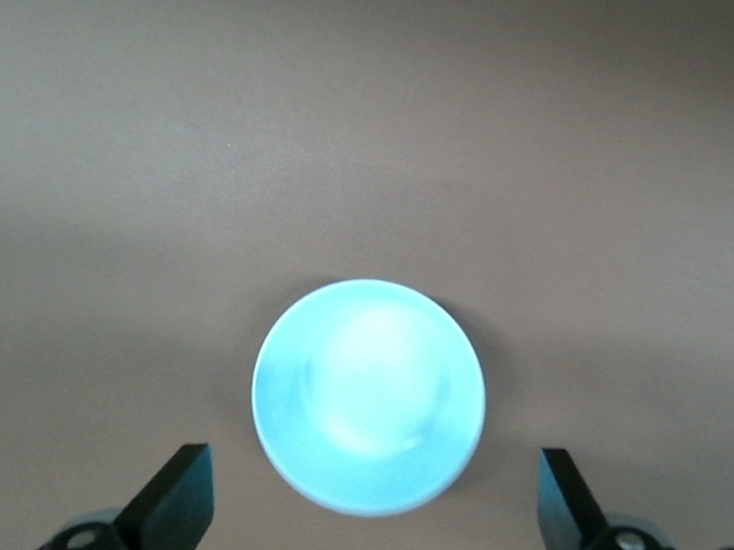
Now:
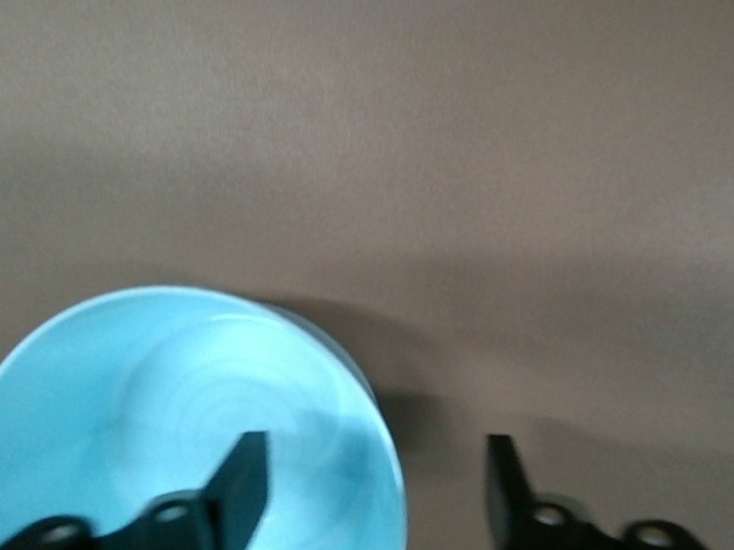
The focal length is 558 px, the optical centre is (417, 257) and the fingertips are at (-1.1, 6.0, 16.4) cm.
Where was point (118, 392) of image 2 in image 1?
[308, 349]
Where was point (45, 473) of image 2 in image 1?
[274, 393]
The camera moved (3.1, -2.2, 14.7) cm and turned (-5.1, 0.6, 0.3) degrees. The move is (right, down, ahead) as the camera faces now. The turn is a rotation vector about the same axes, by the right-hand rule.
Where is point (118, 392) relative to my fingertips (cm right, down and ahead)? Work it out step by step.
In image 1: (308, 349)
Lens distortion: small
Without the rotation = (308, 349) rotated by (5.1, -0.6, -0.3) degrees = (303, 299)
Parallax in x = 303 - 118 = 185 px
Pixels from centre = 303 - 417 = -114 px
Depth = (focal length × move right - pixels from centre × move ahead) / parallax = (558 × 3.1 - (-114) × 14.7) / 185 = (1729.8 - (-1675.8)) / 185 = 3405.6 / 185 = 18.4 cm
Right of the camera = (x - centre x) × depth / focal length = (118 - 417) × 18.4 / 558 = -9.9 cm
Down from the camera = (y - centre y) × depth / focal length = (392 - 257) × 18.4 / 558 = 4.5 cm
From the fingertips = (right, down, depth) - fingertips = (-9.9, 4.5, 18.4) - (-1.1, 6.0, 16.4) = (-8.8, -1.5, 2.0) cm
Is that point where the fingertips would close? no
